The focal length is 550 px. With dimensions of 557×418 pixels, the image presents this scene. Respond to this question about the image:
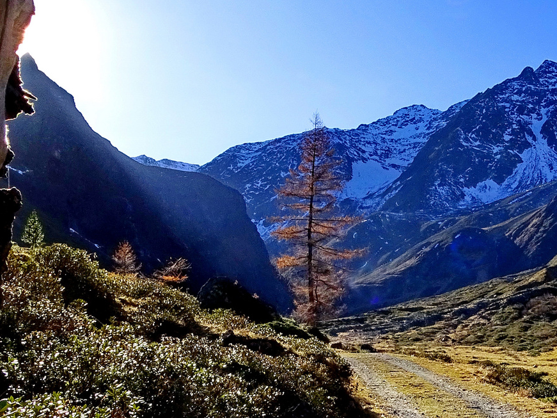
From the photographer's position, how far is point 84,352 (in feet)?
24.9

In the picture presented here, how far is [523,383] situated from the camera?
21451mm

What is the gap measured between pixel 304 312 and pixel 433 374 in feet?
28.7

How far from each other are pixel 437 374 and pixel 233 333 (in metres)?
13.5

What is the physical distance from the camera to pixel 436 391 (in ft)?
66.5

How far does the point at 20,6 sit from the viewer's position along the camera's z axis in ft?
11.1

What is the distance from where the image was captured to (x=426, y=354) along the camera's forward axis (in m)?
39.9

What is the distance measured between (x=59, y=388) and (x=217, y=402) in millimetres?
2174

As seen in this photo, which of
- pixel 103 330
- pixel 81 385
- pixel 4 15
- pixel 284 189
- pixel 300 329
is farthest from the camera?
pixel 284 189

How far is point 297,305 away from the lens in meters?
32.8

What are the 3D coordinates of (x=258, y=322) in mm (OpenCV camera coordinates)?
(-732, 5181, 25680)

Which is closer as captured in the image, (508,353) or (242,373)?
(242,373)

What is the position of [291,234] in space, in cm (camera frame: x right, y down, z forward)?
(92, 144, 3148)

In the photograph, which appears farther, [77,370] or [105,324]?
[105,324]

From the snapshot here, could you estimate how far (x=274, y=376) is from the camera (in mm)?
11594

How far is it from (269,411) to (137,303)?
22.5 ft

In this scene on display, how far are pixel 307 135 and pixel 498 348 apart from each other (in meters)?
53.1

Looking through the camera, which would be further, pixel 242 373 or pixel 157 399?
pixel 242 373

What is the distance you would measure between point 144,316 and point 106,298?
1228 millimetres

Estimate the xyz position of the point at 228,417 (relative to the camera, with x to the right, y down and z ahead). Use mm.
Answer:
(-616, 2816, 7671)

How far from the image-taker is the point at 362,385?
20.1 m

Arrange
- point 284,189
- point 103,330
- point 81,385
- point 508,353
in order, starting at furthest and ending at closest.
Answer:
1. point 508,353
2. point 284,189
3. point 103,330
4. point 81,385

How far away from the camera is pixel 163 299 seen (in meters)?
17.2
